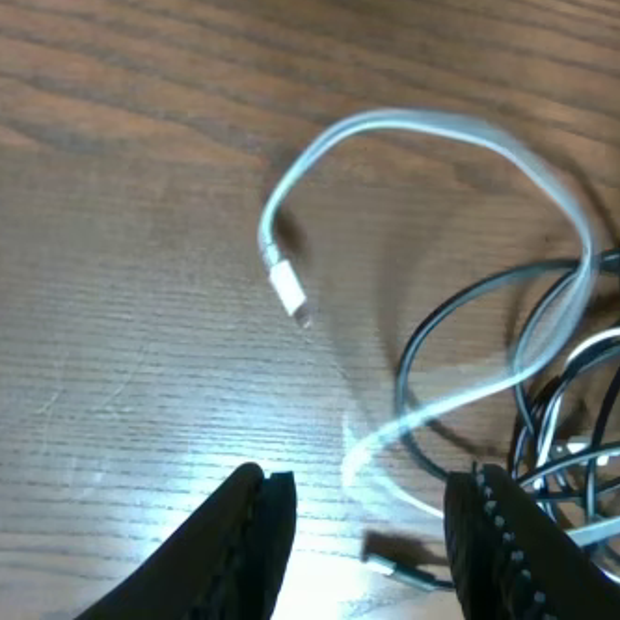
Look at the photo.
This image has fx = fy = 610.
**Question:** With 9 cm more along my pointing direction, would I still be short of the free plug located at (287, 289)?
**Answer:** Yes

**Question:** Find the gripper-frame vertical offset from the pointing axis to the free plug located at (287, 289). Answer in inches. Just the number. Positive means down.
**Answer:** 1.7

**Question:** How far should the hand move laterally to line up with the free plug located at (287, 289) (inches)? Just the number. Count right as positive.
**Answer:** -1.4

